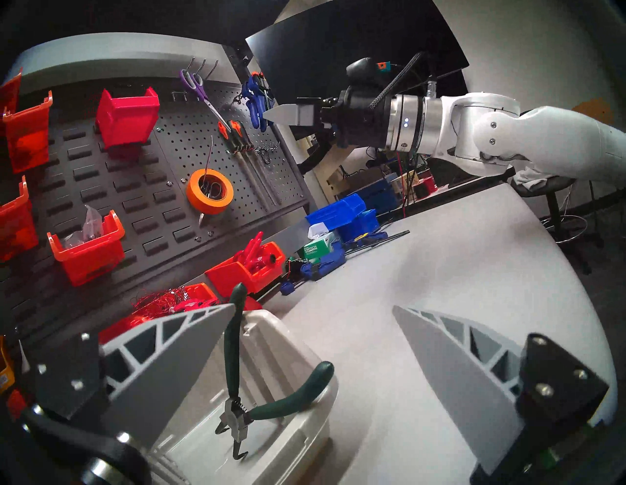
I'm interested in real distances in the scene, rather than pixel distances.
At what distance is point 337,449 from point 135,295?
467 mm

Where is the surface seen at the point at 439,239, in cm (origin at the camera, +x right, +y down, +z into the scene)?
(27.6, -0.9, 50.0)

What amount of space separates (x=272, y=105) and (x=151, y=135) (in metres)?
0.394

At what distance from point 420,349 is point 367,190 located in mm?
1031

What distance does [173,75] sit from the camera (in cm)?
73.7

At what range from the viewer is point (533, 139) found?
216 millimetres

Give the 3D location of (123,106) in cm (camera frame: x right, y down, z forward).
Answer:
(-35.2, -25.6, 37.0)

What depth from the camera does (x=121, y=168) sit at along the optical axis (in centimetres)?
46.7

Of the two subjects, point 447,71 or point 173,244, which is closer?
point 173,244

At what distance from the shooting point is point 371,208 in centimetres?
107.8

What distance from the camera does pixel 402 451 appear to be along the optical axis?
0.483 ft

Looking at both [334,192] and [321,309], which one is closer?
[321,309]

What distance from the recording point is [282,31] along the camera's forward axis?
2.006 ft

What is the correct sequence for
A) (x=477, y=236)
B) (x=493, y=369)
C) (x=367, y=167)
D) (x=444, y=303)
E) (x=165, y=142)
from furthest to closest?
(x=367, y=167)
(x=165, y=142)
(x=477, y=236)
(x=444, y=303)
(x=493, y=369)

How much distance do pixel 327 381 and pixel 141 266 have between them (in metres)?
0.486

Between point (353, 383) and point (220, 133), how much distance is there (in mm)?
746

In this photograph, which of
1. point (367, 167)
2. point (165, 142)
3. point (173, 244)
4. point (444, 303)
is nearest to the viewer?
point (444, 303)

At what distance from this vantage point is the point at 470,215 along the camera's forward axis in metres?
0.539

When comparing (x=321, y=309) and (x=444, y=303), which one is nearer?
(x=444, y=303)

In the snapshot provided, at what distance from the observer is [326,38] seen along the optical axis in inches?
24.10

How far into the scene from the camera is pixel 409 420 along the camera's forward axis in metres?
0.170

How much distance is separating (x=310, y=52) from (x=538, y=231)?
718 millimetres

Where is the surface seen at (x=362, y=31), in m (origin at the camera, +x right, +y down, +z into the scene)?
(0.147, -0.622, 0.601)
